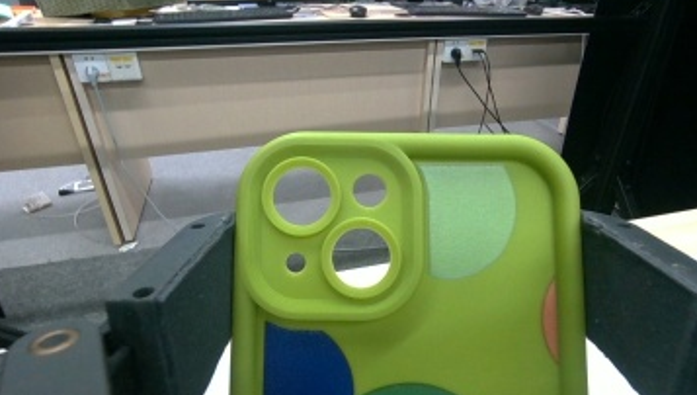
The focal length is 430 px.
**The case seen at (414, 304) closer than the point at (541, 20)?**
Yes

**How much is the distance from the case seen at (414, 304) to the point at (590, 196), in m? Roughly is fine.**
1.53

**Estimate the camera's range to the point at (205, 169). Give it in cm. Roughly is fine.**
212

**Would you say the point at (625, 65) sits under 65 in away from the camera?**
Yes

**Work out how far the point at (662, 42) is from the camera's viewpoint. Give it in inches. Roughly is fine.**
44

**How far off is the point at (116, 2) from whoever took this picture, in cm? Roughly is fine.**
132

